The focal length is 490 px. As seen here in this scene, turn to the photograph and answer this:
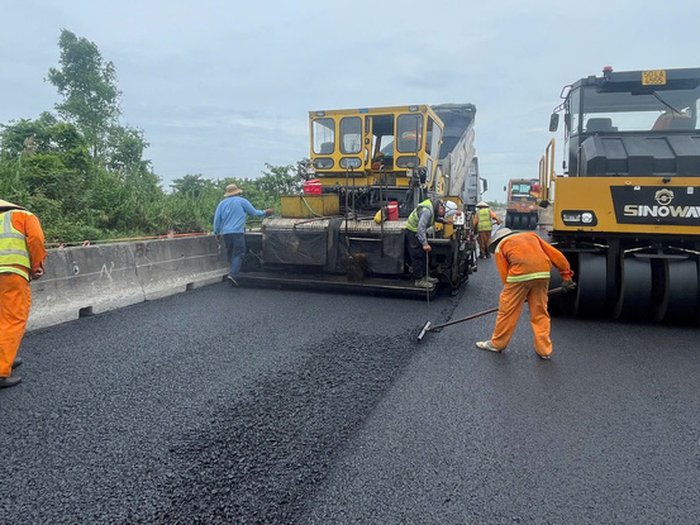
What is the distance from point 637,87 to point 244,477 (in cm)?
615

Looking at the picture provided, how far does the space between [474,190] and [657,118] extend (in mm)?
8343

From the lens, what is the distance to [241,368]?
3963mm

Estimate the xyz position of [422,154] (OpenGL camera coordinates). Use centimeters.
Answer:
(112, 168, -749)

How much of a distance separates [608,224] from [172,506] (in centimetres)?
469

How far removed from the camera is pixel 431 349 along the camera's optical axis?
447 cm

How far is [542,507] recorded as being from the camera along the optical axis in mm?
2206

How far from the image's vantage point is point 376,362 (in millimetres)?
4092

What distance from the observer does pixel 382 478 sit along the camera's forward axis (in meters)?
2.44

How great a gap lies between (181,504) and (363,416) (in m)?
1.17

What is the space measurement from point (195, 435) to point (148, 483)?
1.50ft

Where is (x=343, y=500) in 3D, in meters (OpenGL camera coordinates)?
(-0.02, -1.06, -2.29)

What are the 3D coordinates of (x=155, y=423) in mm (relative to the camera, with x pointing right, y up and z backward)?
(-1146, -941, -3046)

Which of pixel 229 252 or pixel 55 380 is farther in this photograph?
pixel 229 252

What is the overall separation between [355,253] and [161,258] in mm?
2669

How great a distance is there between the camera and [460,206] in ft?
29.4

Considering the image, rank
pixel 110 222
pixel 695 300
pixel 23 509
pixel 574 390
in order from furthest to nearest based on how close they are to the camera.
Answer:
pixel 110 222, pixel 695 300, pixel 574 390, pixel 23 509

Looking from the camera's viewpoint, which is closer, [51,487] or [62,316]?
[51,487]

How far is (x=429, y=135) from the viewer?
7.79m

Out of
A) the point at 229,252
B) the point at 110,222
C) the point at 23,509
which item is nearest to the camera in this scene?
the point at 23,509

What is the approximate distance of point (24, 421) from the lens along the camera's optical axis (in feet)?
10.1

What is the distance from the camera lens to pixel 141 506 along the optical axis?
2.27m

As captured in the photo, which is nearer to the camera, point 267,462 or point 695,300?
point 267,462
